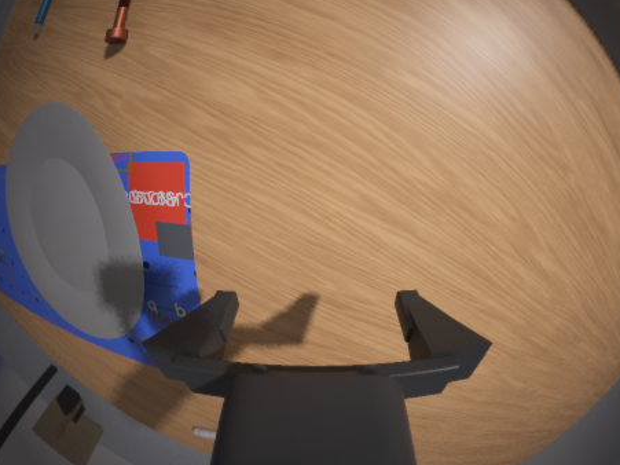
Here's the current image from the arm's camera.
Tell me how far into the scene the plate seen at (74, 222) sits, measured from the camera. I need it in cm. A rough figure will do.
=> 19 centimeters
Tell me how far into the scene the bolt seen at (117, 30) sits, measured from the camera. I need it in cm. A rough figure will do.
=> 12 centimeters
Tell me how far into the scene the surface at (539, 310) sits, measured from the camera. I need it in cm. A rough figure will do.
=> 20 centimeters
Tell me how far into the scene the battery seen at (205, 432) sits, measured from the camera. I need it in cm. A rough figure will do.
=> 29 centimeters
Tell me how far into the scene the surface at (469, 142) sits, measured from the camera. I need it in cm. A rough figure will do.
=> 16 centimeters
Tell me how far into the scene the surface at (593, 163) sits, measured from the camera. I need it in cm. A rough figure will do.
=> 14 centimeters
